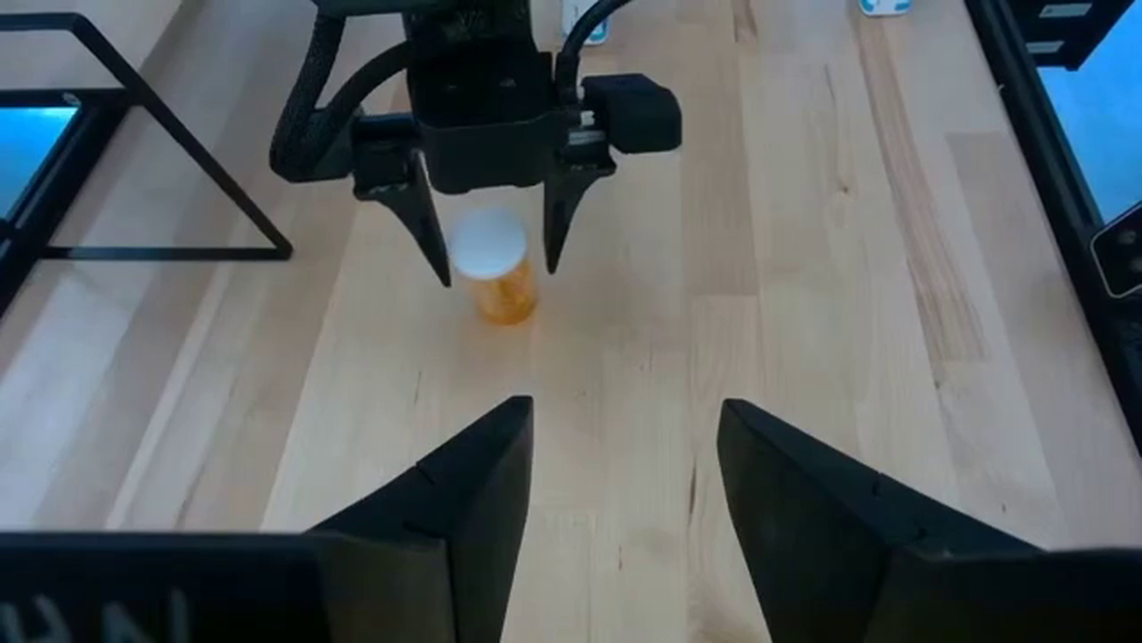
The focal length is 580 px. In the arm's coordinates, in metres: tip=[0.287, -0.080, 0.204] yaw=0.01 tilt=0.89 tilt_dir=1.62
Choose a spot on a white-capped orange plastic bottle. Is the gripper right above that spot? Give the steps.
White-capped orange plastic bottle: pixel (496, 270)
Going straight down, the gripper lands at: (623, 582)
Gap right in the image ≈ -0.062 m
Gap up in the image ≈ 0.148 m
Image right, in the arm's axes = (cos(yaw), sin(yaw)) = (cos(0.01), sin(0.01)) = (1.000, 0.010)
Image up, in the arm's axes = (-sin(yaw), cos(yaw)) = (-0.010, 1.000)
Move = gap right × image right + gap up × image up = -0.062 × (1.000, 0.010) + 0.148 × (-0.010, 1.000) = (-0.063, 0.147) m
Target = tip + move = (0.287, -0.080) + (-0.063, 0.147) = (0.224, 0.067) m
Length of the move = √((-0.063)² + 0.147²) = 0.160 m
Lined up (within 0.02 m)? 0.160 ≥ 0.02, so no
